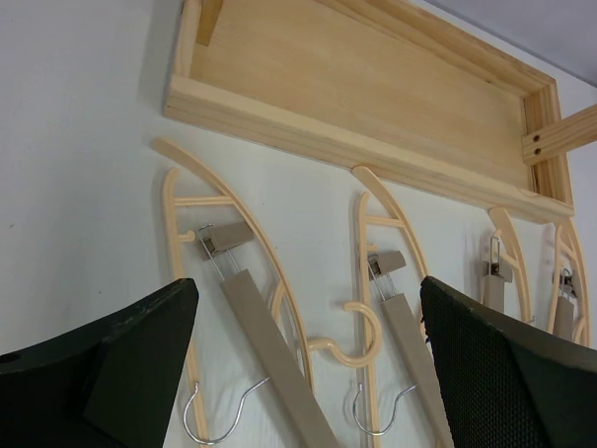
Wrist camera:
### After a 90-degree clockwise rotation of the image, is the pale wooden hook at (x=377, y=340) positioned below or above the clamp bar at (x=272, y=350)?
below

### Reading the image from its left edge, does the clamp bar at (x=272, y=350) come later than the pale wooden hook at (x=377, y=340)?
no

